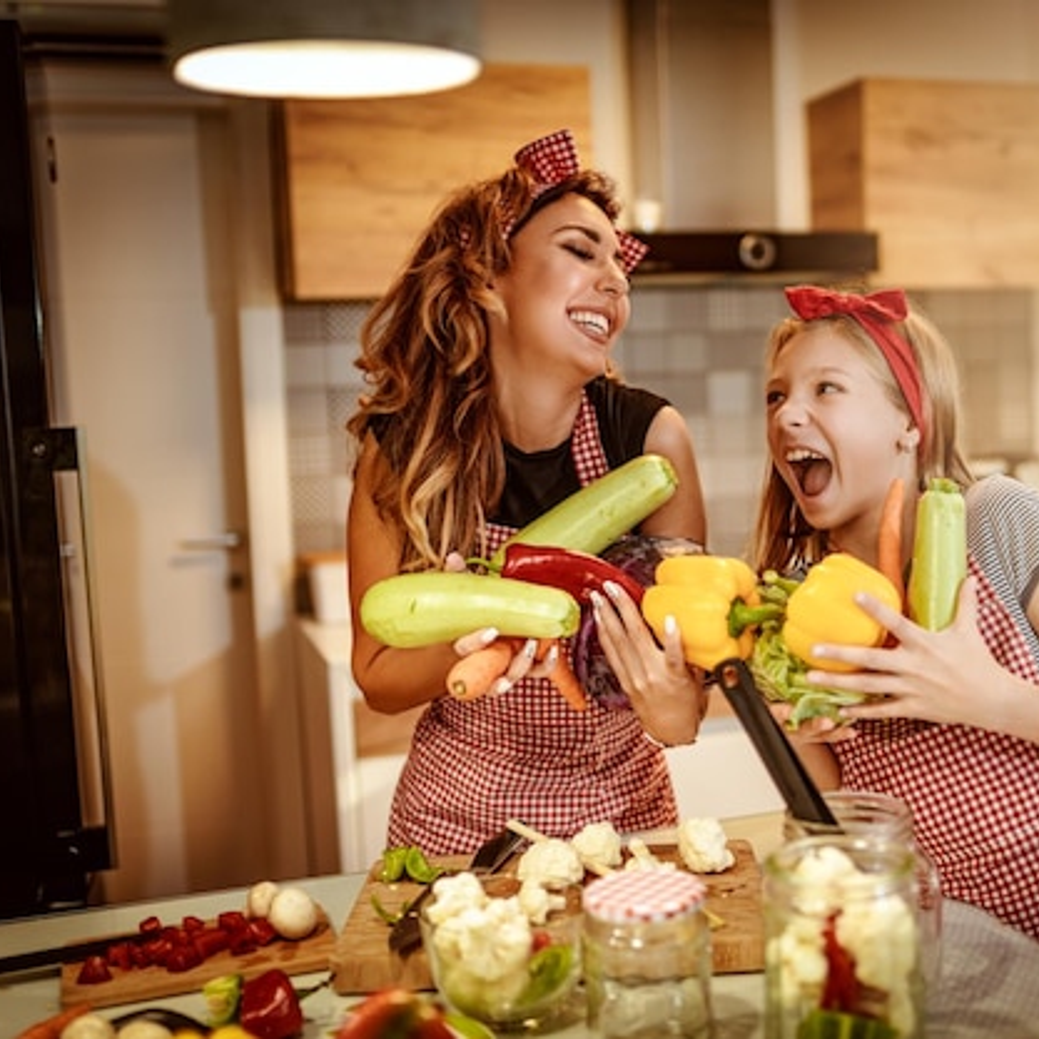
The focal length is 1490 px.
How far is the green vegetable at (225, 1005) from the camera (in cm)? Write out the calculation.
Endpoints: (222, 975), (222, 1026)
True span ≈ 3.8 cm
Apparent span = 1026 - 975 = 51 px
Depth = focal length · true span / apparent span = 1490 · 3.8 / 51 = 111.0 cm
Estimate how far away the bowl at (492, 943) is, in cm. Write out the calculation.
Endpoints: (424, 949), (580, 949)
True span ≈ 11.6 cm
Apparent span = 580 - 424 = 156 px
Depth = focal length · true span / apparent span = 1490 · 11.6 / 156 = 110.8 cm
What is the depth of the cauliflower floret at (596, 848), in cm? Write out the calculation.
Endpoints: (586, 825), (614, 870)
True span ≈ 4.8 cm
Apparent span = √((614 - 586)² + (870 - 825)²) = 53 px
Depth = focal length · true span / apparent span = 1490 · 4.8 / 53 = 134.9 cm
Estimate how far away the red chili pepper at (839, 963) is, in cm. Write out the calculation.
Endpoints: (836, 913), (834, 1010)
True span ≈ 6.5 cm
Apparent span = √((836 - 834)² + (1010 - 913)²) = 97 px
Depth = focal length · true span / apparent span = 1490 · 6.5 / 97 = 99.8 cm
